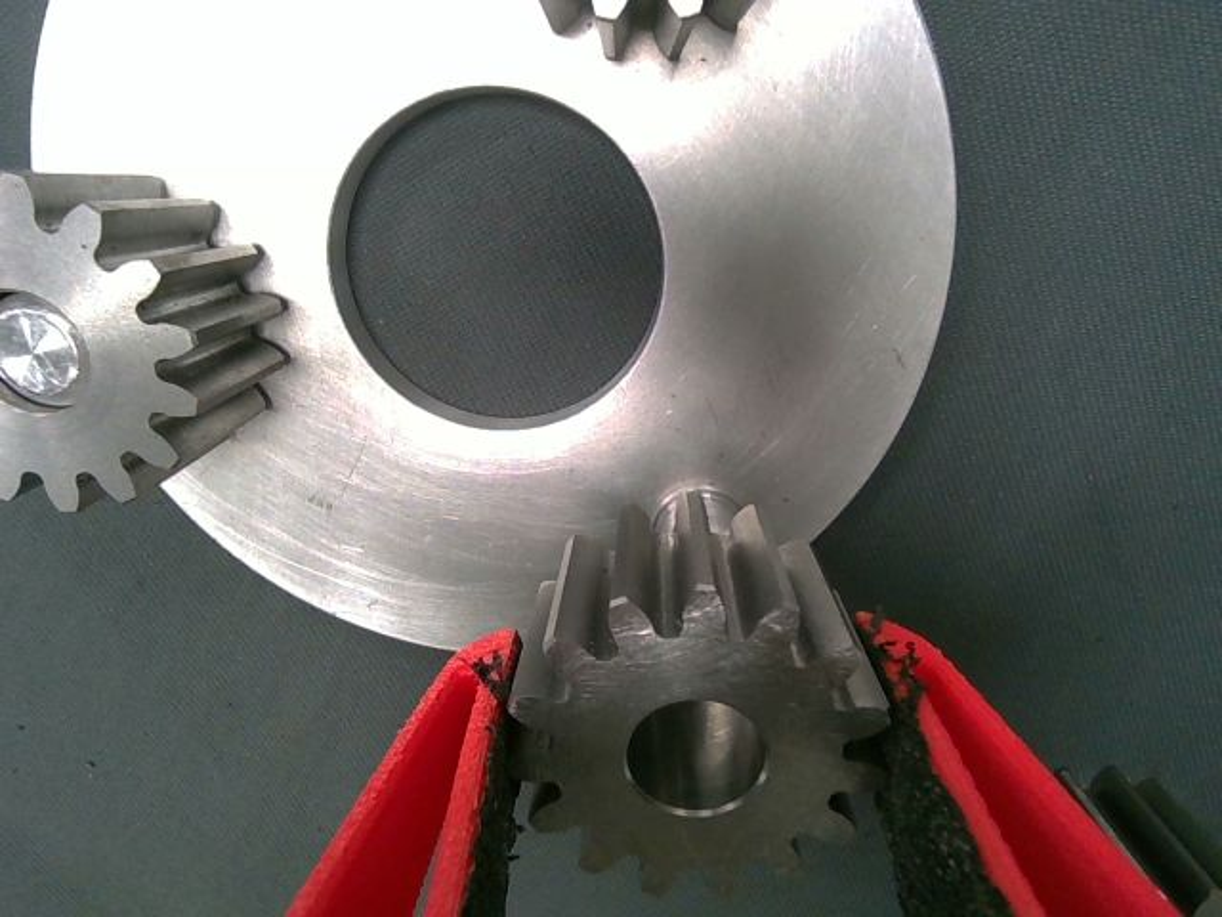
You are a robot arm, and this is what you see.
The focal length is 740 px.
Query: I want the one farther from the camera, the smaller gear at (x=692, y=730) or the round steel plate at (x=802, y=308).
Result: The round steel plate.
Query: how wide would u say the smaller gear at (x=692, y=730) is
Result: 3.8 centimeters.
